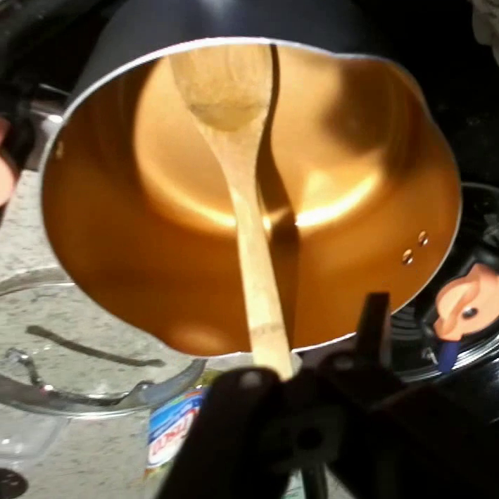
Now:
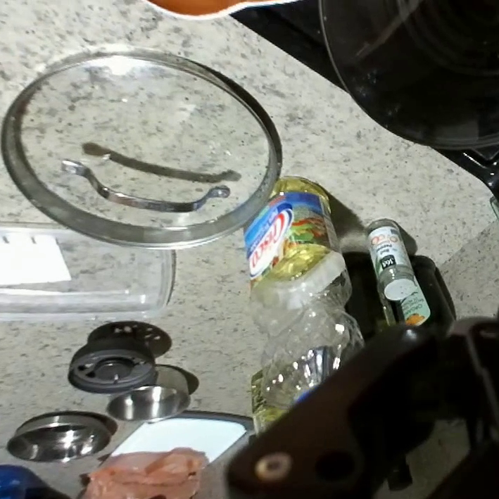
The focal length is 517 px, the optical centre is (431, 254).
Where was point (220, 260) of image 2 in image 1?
[115, 425]
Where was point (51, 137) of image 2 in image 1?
[0, 317]
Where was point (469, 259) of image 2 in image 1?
hidden
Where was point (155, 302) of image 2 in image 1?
[30, 453]
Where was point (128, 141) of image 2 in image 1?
[73, 329]
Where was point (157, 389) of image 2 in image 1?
out of view
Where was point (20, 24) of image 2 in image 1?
[21, 243]
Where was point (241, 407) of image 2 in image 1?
out of view
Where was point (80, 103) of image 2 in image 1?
[44, 298]
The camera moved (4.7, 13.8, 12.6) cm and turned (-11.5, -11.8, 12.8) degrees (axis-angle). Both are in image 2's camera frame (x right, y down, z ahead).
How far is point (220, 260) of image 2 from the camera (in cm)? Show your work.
Match in image 1: (115, 425)
Lens distortion: small
Without the rotation = (115, 425) rotated by (11.5, 11.8, -12.8) degrees = (285, 352)
Shift in y = 352 − 260 = 92 px
Pixels from centre = 352 − 254 = 98 px
Depth = (focal length × move down − pixels from centre × move ahead) ÷ shift = (517 × 13.8 − 98 × 12.6) ÷ 92 = (7134.6 − 1234.8) ÷ 92 = 5899.8 ÷ 92 = 64.1 cm
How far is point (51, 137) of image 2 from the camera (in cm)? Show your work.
Match in image 1: (0, 317)
Lens distortion: small
Without the rotation = (0, 317) rotated by (11.5, 11.8, -12.8) degrees = (171, 282)
Shift in y = 282 − 137 = 145 px
Pixels from centre = 282 − 254 = 28 px
Depth = (focal length × move down − pixels from centre × move ahead) ÷ shift = (517 × 13.8 − 28 × 12.6) ÷ 145 = (7134.6 − 352.8) ÷ 145 = 6781.8 ÷ 145 = 46.8 cm
